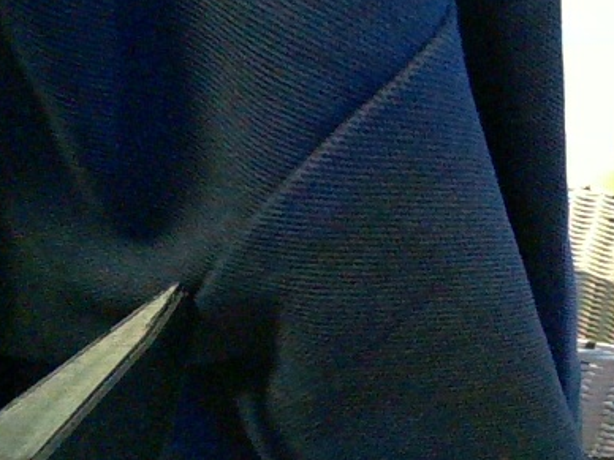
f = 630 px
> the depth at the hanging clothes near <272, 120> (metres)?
I'd estimate 0.081 metres.
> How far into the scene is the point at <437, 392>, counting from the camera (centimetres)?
I'd estimate 9.1 centimetres.
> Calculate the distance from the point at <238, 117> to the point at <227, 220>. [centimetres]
I get 1.5 centimetres.
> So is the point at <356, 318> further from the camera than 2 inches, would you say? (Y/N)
Y
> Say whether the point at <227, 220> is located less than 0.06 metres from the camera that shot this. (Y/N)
N
